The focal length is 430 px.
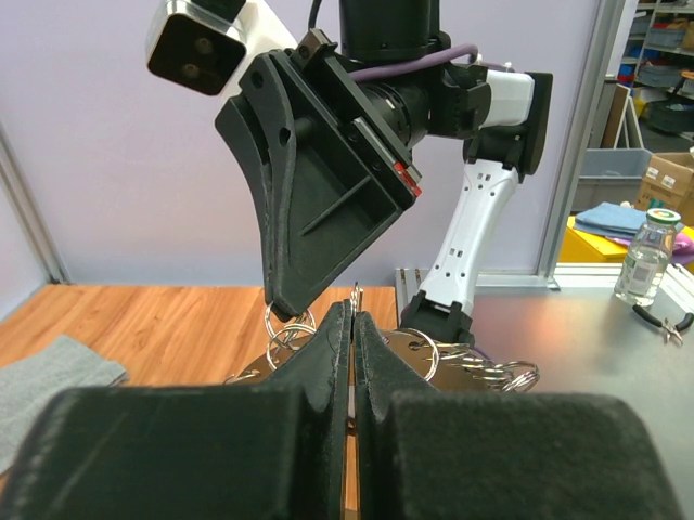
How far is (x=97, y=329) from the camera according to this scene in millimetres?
728

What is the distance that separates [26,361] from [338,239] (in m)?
0.686

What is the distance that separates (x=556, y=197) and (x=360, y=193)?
0.669 meters

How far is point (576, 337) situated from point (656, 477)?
2.473 ft

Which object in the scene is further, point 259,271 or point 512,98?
point 259,271

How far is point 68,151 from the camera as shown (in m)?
0.771

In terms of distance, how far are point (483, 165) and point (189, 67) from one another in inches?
15.72

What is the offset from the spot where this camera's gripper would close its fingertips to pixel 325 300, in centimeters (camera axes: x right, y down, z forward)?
(-5.1, 5.0, 64.6)

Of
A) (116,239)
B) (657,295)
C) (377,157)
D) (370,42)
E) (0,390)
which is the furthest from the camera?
(116,239)

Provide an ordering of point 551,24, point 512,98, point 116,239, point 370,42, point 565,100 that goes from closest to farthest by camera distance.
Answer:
point 370,42, point 512,98, point 551,24, point 565,100, point 116,239

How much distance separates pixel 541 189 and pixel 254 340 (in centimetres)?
57.5

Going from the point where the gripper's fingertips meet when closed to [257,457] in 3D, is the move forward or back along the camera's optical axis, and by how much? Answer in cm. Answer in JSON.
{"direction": "back", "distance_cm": 11.8}

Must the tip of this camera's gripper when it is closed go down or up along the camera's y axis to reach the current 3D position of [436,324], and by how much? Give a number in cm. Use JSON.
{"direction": "down", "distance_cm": 5.5}

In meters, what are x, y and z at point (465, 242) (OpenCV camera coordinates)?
(0.139, -0.027, 0.527)

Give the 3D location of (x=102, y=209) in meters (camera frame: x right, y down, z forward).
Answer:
(-0.497, -0.107, 0.829)

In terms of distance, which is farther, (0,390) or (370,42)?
(0,390)

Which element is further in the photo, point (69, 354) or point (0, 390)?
point (69, 354)

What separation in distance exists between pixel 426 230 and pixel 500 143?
1.065 feet

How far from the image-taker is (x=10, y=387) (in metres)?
0.591

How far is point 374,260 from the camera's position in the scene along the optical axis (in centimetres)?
87.4

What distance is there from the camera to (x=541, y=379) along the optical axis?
0.617 m

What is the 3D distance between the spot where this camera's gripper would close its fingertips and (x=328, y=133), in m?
0.098

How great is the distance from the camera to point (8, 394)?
0.577 metres

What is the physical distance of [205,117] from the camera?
2.411 ft

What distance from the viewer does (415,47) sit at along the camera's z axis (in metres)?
0.258

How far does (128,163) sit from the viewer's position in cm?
78.0

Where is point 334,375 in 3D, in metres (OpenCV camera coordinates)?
(-0.004, 0.022, 0.085)
